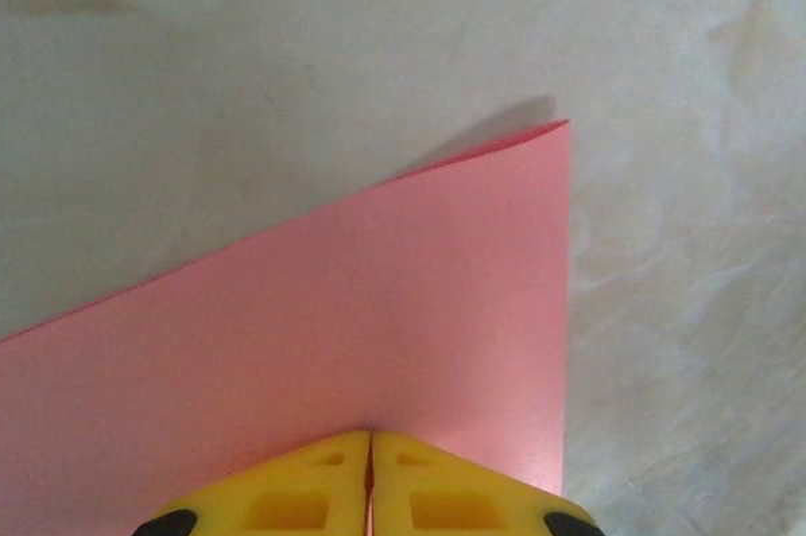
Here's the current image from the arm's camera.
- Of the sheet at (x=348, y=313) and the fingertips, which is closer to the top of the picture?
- The sheet at (x=348, y=313)
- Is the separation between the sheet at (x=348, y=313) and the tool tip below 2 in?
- Yes
